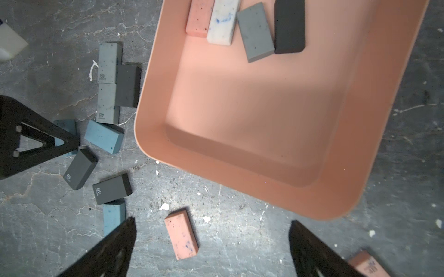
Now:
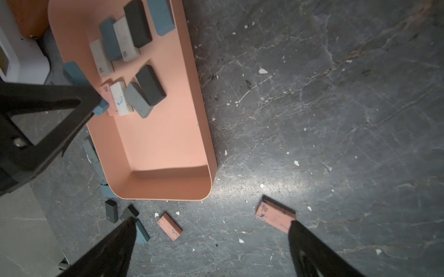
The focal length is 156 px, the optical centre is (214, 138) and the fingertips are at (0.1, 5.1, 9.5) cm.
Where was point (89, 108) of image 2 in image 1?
out of view
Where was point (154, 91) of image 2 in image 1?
[294, 35]
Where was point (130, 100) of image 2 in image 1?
[245, 26]
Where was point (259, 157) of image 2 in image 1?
[389, 193]
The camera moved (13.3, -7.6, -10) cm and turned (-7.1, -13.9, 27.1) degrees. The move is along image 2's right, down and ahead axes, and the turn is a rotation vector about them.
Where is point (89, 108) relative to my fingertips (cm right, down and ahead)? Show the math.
Match in image 1: out of view, so can't triangulate
Depth ≈ 13.9 cm
Right of the camera ≈ -11.1 cm
Down from the camera ≈ -2.5 cm
From the fingertips = (right, down, depth) - fingertips = (-11.1, -2.5, 13.9) - (0.1, 5.1, 9.5) = (-11.2, -7.6, 4.4) cm
Between the fingers? no
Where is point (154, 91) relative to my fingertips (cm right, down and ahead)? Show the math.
Match in image 1: (294, 35)
Lens distortion: small
Without the rotation = (294, 35) rotated by (7.1, 13.9, -27.1) degrees = (281, -56)
Disparity in y = -56 - 91 = -147 px
Pixels from centre = -56 - 138 = -194 px
Depth = (focal length × move down - pixels from centre × move ahead) / disparity = (156 × (-7.6) - (-194) × (-10)) / (-147) = (-1185.6 - 1940) / (-147) = -3125.6 / (-147) = 21.3 cm
Right of the camera ≈ -8.2 cm
Down from the camera ≈ -6.0 cm
From the fingertips = (right, down, depth) - fingertips = (-8.2, -6.0, 21.3) - (0.1, 5.1, 9.5) = (-8.3, -11.1, 11.8) cm
Between the fingers? no
